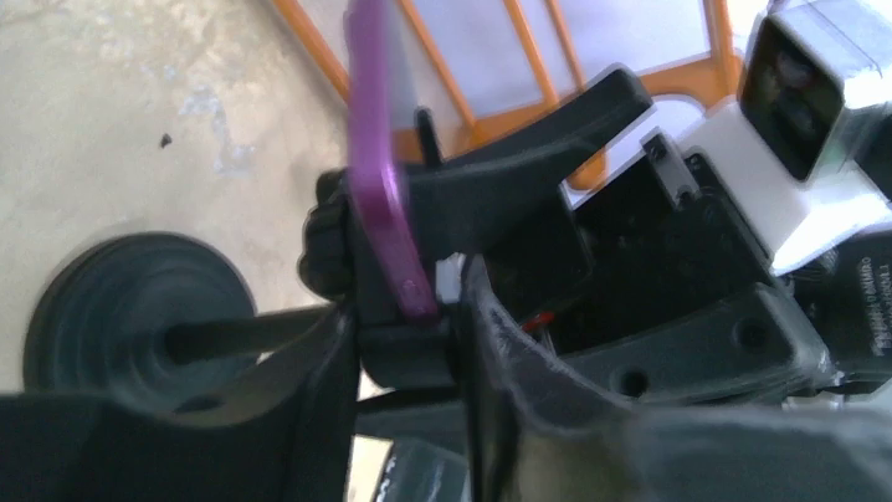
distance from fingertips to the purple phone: 2.5 inches
